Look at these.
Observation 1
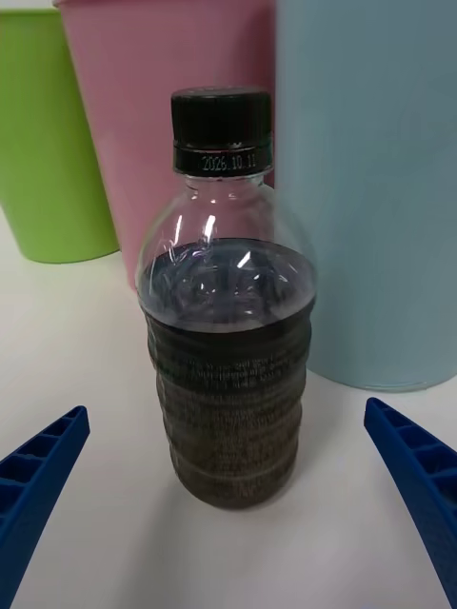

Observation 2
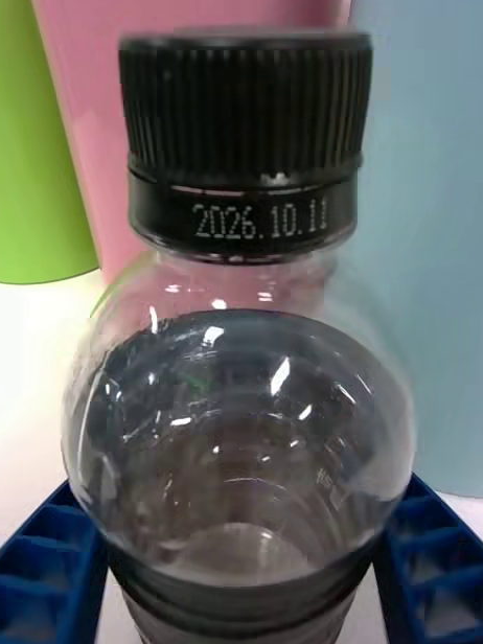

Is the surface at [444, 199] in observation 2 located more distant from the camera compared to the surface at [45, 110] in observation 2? no
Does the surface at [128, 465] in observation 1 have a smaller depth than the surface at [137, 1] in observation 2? no
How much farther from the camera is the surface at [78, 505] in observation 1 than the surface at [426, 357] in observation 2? 3.4 centimetres
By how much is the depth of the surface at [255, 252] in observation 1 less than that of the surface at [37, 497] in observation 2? 6.8 centimetres
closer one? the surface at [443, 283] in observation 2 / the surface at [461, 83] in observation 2 the surface at [461, 83] in observation 2
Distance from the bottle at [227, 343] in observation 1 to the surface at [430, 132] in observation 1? 12.7 centimetres
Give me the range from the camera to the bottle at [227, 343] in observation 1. 12.2 centimetres
